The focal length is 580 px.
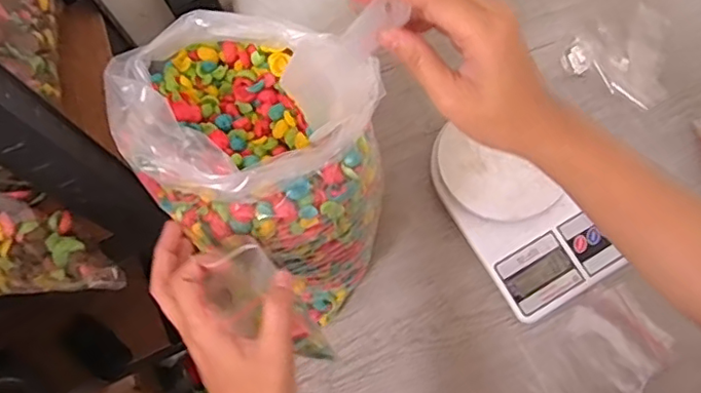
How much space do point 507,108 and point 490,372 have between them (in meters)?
0.343

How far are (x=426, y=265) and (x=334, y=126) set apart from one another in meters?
0.255

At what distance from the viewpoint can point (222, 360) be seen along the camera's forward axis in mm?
369

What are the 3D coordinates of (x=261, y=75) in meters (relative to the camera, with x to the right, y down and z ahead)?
(-0.071, -0.100, 0.476)

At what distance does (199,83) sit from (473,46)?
26.9 centimetres

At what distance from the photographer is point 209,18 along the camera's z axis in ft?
1.387

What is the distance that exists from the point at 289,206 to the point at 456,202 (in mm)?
240

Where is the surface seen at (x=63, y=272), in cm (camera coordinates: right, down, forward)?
(-23.4, 6.0, 50.9)

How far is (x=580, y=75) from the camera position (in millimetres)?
653

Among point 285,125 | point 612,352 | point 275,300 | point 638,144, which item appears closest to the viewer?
point 275,300

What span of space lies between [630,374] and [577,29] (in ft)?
1.219

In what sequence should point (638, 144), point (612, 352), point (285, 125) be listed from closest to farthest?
point (285, 125) < point (612, 352) < point (638, 144)

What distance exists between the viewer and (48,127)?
17.50 inches

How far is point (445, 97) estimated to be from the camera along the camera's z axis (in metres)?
0.300

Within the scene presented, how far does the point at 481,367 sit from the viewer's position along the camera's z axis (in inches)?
22.16

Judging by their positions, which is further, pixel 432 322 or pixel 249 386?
pixel 432 322

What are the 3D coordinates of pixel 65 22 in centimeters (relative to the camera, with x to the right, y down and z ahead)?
(-33.2, -20.7, 69.6)

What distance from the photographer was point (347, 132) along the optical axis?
16.20 inches

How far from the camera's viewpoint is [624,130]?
2.079ft

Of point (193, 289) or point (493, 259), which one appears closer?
point (193, 289)

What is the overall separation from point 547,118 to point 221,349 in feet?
0.766

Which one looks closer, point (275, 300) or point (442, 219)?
point (275, 300)

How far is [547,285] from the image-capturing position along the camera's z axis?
565 millimetres
